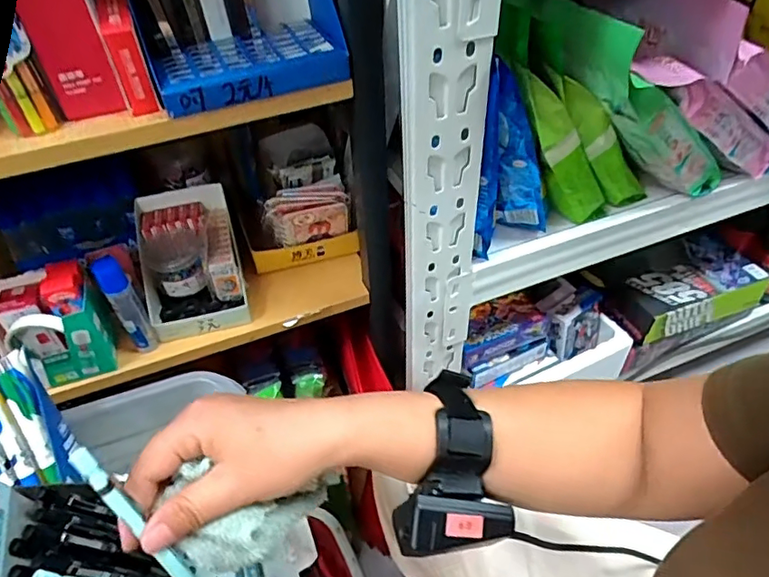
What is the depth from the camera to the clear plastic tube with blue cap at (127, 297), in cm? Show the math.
Edges: (98, 256), (154, 349)
True size across the view ≈ 11.9 cm
Size in pixels = √((154 − 98)² + (349 − 256)²) = 109 px
Focal length ≈ 550 px
Depth = focal length × true size / size in pixels = 550 × 11.9 / 109 = 60.0 cm
